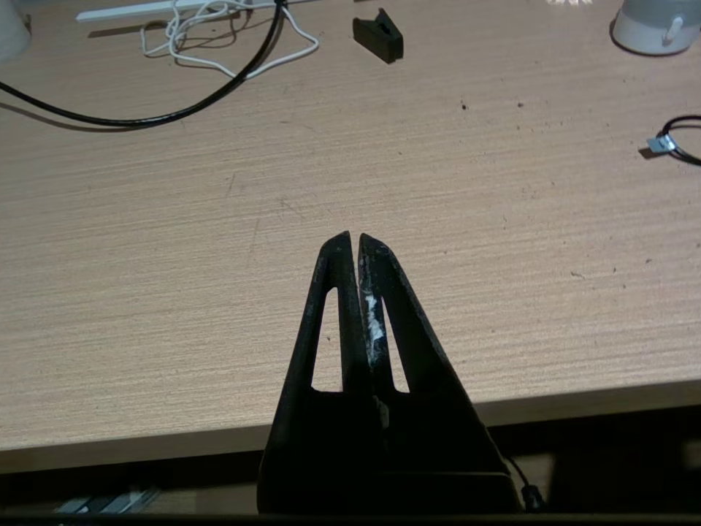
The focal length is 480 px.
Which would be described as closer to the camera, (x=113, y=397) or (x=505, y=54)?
(x=113, y=397)

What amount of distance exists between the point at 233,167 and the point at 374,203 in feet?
0.37

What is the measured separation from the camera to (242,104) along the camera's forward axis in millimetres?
400

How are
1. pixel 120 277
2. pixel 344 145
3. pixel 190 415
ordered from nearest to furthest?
pixel 190 415, pixel 120 277, pixel 344 145

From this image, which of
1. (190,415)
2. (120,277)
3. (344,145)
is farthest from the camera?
(344,145)

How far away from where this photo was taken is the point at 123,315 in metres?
0.28

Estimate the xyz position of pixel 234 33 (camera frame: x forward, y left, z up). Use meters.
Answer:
(0.477, 0.120, 0.235)

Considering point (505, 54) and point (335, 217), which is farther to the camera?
point (505, 54)

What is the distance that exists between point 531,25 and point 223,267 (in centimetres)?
35.8

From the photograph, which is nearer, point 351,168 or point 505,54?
point 351,168

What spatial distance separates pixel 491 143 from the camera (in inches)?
13.80

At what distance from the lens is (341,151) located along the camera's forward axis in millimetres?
356

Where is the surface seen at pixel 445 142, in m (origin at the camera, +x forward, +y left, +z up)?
(0.354, -0.068, 0.088)

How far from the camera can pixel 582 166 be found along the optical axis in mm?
331

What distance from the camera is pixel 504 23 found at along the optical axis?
447mm

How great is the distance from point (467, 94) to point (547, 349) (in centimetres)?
22.2

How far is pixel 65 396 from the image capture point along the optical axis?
0.25 metres

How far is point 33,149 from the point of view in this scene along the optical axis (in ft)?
1.24

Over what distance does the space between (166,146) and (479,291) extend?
26.5 centimetres

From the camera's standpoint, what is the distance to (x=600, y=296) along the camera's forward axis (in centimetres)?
27.4

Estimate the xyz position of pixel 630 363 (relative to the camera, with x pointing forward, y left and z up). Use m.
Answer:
(0.250, -0.142, -0.051)

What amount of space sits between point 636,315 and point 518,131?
0.16 metres

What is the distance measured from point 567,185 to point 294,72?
9.68 inches
